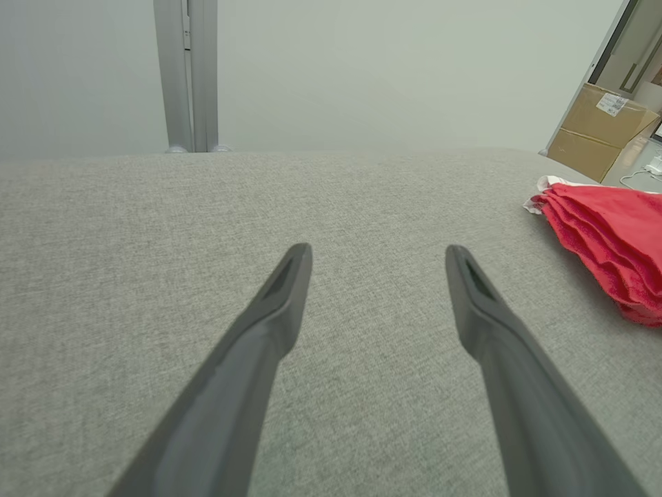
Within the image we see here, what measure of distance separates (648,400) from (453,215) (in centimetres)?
16.9

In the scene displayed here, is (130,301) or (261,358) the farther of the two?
(130,301)

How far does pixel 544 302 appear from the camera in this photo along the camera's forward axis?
0.202 m

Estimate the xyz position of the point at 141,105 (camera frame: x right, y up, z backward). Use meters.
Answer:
(-0.279, 0.211, -0.510)

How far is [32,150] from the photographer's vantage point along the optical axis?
1.611ft

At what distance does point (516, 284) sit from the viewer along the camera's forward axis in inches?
8.30

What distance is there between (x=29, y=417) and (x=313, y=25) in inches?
23.09

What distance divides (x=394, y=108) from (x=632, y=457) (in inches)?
26.60

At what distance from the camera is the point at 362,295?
0.595 feet

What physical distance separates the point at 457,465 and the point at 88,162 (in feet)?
1.024

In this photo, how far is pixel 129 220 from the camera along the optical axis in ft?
0.665

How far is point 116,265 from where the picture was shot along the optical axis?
6.82 inches

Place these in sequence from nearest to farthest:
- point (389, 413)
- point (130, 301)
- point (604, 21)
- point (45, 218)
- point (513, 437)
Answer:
1. point (513, 437)
2. point (389, 413)
3. point (130, 301)
4. point (45, 218)
5. point (604, 21)

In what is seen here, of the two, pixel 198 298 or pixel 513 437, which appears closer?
pixel 513 437

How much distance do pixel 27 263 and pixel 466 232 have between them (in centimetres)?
26.0

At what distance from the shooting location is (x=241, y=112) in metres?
0.574

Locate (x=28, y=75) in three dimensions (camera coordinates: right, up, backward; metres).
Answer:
(-0.382, 0.219, -0.437)

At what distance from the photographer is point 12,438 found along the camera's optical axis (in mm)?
111

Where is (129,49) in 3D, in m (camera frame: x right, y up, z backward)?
(-0.271, 0.268, -0.461)

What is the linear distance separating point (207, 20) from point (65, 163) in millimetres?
336

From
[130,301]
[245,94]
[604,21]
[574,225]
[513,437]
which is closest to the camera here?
[513,437]

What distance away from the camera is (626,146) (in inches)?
43.51

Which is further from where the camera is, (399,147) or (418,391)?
(399,147)
